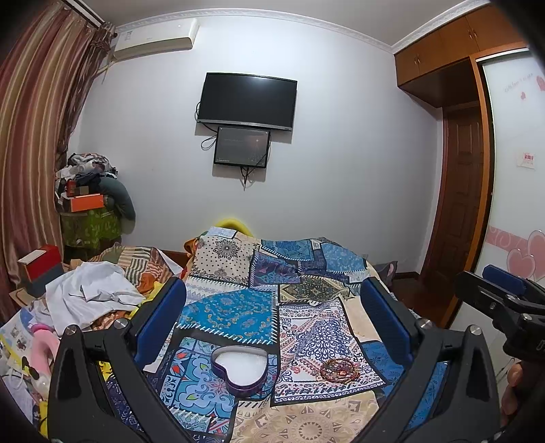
(1) In three-dimensional space, how far apart are the spot at (256, 282) and the spot at (372, 384)? [inches]
Solution: Somewhere around 22.7 inches.
(2) Tell me the distance from the viewpoint to the spot at (279, 371). [inches]
Solution: Its depth is about 11.9 inches.
(3) Which sits further from the lens, the spot at (372, 384) or the spot at (307, 181)?
Solution: The spot at (307, 181) is deeper.
(4) Which is nearest the camera out of the spot at (256, 282) and the spot at (255, 230)?
Solution: I'd say the spot at (256, 282).
